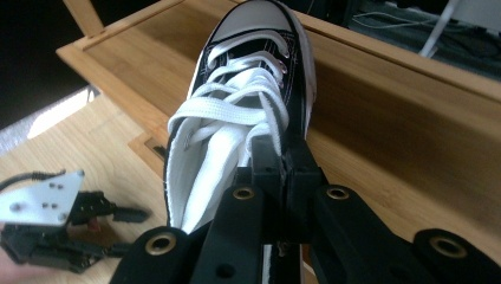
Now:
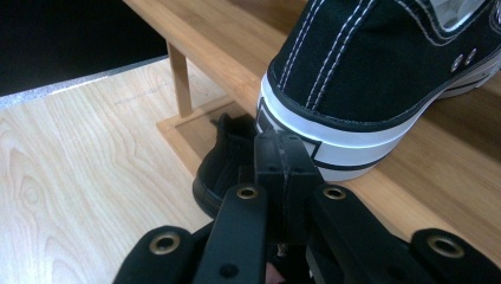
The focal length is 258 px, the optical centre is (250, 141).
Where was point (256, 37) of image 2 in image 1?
[173, 72]
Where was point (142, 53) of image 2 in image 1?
hidden
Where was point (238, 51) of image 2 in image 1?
[156, 93]
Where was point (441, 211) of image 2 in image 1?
hidden
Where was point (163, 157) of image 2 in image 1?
[140, 173]
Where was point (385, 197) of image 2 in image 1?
hidden
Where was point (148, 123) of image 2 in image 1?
[122, 145]
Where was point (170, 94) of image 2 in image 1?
hidden
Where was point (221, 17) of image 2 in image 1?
[144, 58]
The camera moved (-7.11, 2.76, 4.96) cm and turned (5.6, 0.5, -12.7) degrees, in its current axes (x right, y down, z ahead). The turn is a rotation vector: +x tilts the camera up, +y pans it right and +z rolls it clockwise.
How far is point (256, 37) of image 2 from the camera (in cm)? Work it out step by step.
In image 1: (173, 72)
Lens distortion: small
With the camera's turn undone = (173, 72) rotated by (-5.6, -0.5, 12.7) degrees = (186, 83)
Parallax in x = 186 − 256 = -70 px
Pixels from centre = 186 − 250 = -64 px
Depth = (focal length × move right − pixels from centre × move ahead) ÷ parallax = (258 × (-7.11) − (-64) × 4.96) ÷ (-70) = (-1834.38 − (-317.44)) ÷ (-70) = -1516.94 ÷ (-70) = 21.7 cm
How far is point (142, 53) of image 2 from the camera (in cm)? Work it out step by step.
In image 1: hidden, so can't triangulate
Depth ≈ 114.8 cm
